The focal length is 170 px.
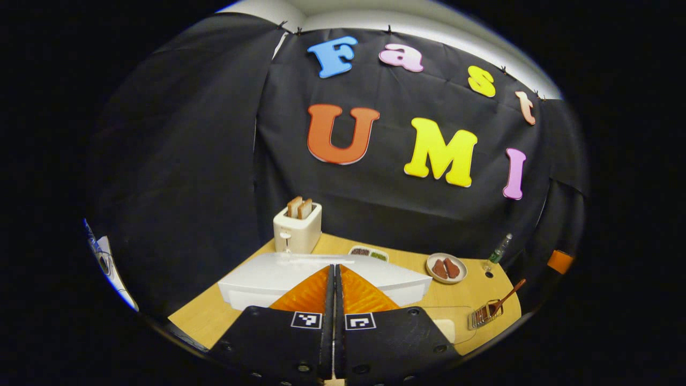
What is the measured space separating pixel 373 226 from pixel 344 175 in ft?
0.937

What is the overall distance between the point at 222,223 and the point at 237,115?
0.533m

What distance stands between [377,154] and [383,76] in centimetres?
42.5

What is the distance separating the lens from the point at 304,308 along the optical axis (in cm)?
6.6

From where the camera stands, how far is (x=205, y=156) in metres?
0.479

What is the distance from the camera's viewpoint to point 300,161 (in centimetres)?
70.7

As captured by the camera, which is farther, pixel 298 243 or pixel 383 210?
pixel 383 210

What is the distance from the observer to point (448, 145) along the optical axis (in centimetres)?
60.6

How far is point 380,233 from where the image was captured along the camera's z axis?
73.8 cm

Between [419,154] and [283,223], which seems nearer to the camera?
[283,223]

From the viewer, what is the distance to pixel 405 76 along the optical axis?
0.553 m

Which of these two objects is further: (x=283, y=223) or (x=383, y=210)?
(x=383, y=210)

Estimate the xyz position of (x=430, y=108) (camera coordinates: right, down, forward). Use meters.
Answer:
(0.385, -0.429, 0.581)

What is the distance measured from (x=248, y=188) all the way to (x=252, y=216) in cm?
16.3

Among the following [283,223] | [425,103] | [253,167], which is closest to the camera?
[283,223]

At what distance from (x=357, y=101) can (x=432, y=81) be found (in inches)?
15.10

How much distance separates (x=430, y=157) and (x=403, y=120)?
0.696 feet

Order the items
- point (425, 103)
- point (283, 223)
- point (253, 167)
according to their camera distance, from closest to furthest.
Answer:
point (283, 223)
point (425, 103)
point (253, 167)

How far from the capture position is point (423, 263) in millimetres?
542

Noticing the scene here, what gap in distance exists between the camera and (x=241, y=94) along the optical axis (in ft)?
1.691

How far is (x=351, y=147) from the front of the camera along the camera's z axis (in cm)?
67.9

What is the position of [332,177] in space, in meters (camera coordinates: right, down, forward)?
(-0.040, -0.084, 0.713)

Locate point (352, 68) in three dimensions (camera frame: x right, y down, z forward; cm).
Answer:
(5.0, -65.7, 57.7)
